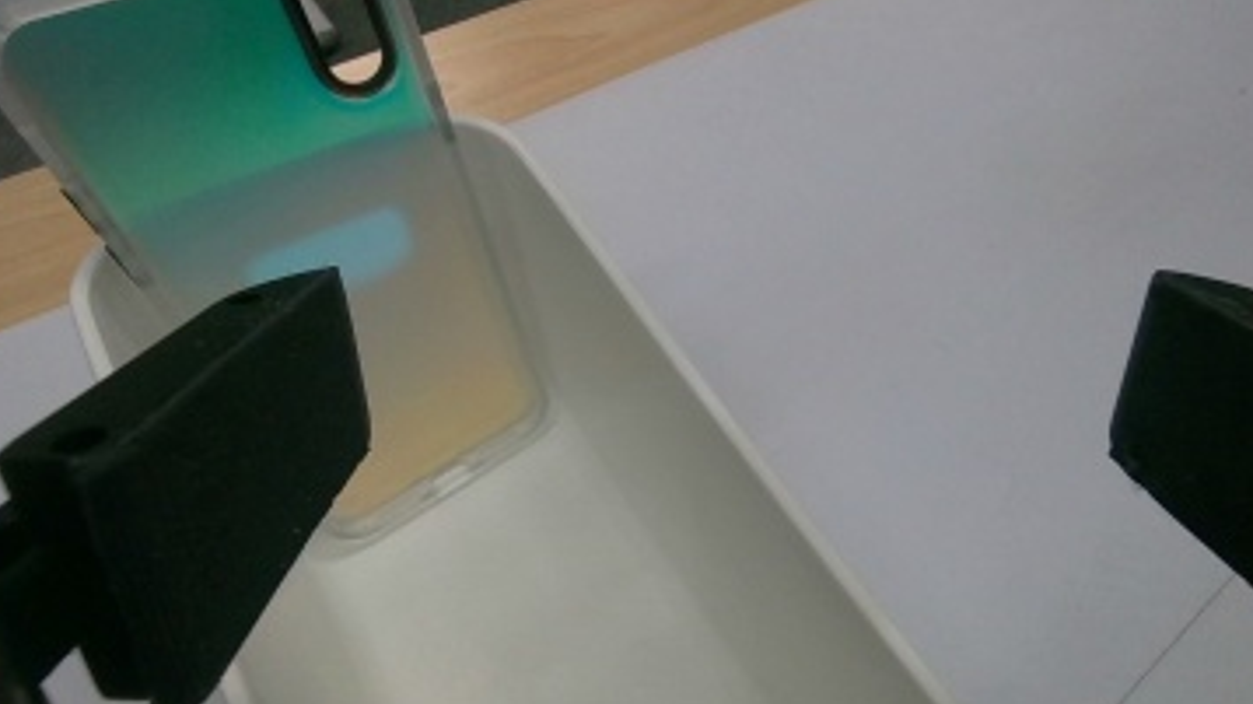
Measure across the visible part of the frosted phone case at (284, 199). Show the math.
Actual size ≈ 7.6 cm
Opposite edges: (153, 300), (434, 86)
Apparent size = √((434 − 153)² + (300 − 86)²) = 353 px
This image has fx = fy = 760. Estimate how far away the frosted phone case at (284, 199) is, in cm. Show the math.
Depth = focal length × actual size ÷ apparent size = 760 × 7.6 ÷ 353 = 16.4 cm
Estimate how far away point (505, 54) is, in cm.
37.5
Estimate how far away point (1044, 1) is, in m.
0.41
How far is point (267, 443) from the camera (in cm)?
7.2
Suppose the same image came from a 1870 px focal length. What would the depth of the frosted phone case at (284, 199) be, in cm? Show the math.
Depth = focal length × actual size ÷ apparent size = 1870 × 7.6 ÷ 353 = 40.3 cm
